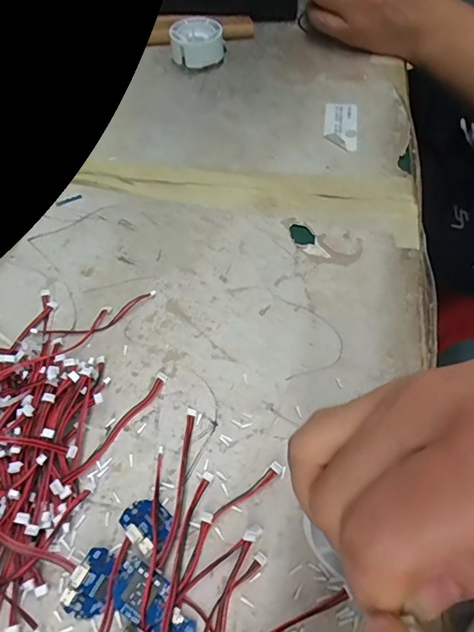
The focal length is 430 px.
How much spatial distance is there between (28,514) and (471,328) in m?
0.727

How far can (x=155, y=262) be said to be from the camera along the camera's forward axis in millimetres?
320

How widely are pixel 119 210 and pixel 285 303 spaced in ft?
0.519

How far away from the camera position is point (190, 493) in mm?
230

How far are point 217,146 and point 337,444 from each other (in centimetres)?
32.8

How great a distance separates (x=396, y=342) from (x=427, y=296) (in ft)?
0.157

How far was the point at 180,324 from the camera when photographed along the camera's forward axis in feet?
0.947

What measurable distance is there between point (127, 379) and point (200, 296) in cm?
7.5

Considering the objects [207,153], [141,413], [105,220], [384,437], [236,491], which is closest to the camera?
[384,437]

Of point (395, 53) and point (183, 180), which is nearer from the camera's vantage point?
point (183, 180)

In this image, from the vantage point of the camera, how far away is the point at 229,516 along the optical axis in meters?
0.224

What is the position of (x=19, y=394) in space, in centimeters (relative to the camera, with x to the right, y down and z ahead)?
(-12.4, 4.5, 24.5)

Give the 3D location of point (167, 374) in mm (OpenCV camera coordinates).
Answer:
(-43, 37, 269)

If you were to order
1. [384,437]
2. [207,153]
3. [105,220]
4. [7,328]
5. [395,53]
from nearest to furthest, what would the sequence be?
1. [384,437]
2. [7,328]
3. [105,220]
4. [207,153]
5. [395,53]

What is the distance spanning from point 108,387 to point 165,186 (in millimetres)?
180

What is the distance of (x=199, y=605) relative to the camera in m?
0.205

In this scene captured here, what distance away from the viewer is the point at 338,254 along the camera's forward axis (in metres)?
0.318

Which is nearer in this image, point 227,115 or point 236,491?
point 236,491

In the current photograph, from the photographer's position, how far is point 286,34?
49.8 centimetres

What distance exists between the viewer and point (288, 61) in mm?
471

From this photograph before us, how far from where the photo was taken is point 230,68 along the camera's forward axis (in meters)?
0.468

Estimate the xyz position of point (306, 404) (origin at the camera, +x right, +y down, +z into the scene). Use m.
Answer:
(0.041, 0.052, 0.255)

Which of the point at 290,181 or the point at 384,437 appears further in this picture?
the point at 290,181
